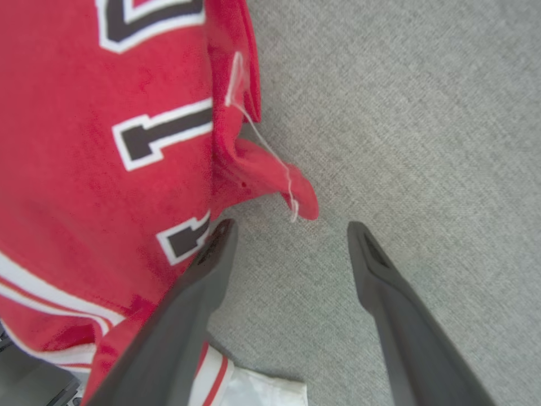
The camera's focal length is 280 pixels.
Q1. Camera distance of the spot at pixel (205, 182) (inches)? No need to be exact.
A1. 3 inches

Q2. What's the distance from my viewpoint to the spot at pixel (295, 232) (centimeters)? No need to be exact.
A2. 13 centimeters

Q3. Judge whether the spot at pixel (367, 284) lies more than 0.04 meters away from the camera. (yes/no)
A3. yes

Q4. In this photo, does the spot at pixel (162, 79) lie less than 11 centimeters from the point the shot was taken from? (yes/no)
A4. yes

